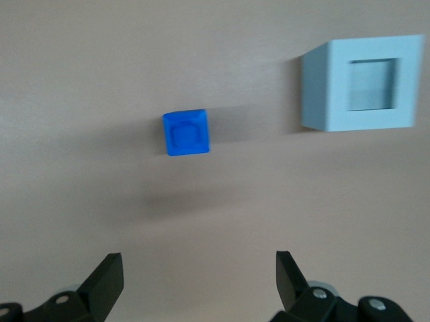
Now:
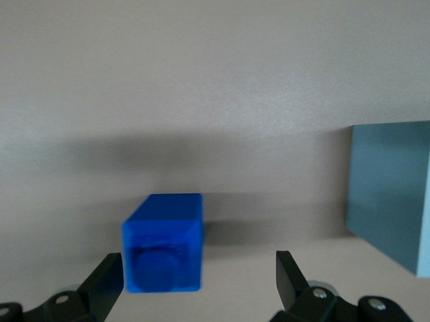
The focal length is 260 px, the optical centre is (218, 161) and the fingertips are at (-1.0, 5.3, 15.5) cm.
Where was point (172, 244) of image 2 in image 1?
[192, 122]
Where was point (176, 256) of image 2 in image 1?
[195, 126]
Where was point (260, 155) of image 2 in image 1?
[242, 80]
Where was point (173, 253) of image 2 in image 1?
[193, 125]
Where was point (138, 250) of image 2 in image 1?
[173, 127]
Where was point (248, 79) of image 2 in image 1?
[230, 28]
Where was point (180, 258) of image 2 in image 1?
[198, 129]
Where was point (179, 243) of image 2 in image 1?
[196, 122]
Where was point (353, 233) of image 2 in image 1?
[305, 124]
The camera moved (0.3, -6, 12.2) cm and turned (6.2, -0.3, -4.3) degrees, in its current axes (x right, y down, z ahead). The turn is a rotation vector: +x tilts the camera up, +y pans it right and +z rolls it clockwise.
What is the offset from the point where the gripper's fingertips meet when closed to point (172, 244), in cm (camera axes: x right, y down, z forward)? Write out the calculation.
In image 1: (192, 122)
Lens distortion: small
With the camera's turn undone = (192, 122) rotated by (-6.2, 0.3, 4.3) degrees = (196, 149)
Shift in y = 149 - 244 = -95 px
Pixels from centre = 149 - 161 = -12 px
Depth = (focal length * move down - pixels from centre * move ahead) / shift = (260 * (-6) - (-12) * 12.2) / (-95) = (-1560 - (-146.4)) / (-95) = -1413.6 / (-95) = 14.9 cm
Right of the camera = (x - centre x) * depth / focal length = (172 - 218) * 14.9 / 260 = -2.6 cm
Down from the camera = (y - centre y) * depth / focal length = (244 - 161) * 14.9 / 260 = 4.8 cm
Offset = (right, down, depth) - fingertips = (-2.6, 4.8, 14.9) - (-1.0, 5.3, 15.5) = (-1.6, -0.5, -0.6) cm
Would closing now pinch that exact spot? yes
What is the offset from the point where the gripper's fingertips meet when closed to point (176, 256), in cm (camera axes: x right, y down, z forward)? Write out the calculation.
In image 1: (195, 126)
Lens distortion: small
With the camera's turn undone = (195, 126) rotated by (-6.2, 0.3, 4.3) degrees = (198, 153)
Shift in y = 153 - 256 = -103 px
Pixels from centre = 153 - 161 = -8 px
Depth = (focal length * move down - pixels from centre * move ahead) / shift = (260 * (-6) - (-8) * 12.2) / (-103) = (-1560 - (-97.6)) / (-103) = -1462.4 / (-103) = 14.2 cm
Right of the camera = (x - centre x) * depth / focal length = (176 - 218) * 14.2 / 260 = -2.3 cm
Down from the camera = (y - centre y) * depth / focal length = (256 - 161) * 14.2 / 260 = 5.2 cm
Offset = (right, down, depth) - fingertips = (-2.3, 5.2, 14.2) - (-1.0, 5.3, 15.5) = (-1.3, -0.1, -1.3) cm
Would closing now pinch that exact spot? yes
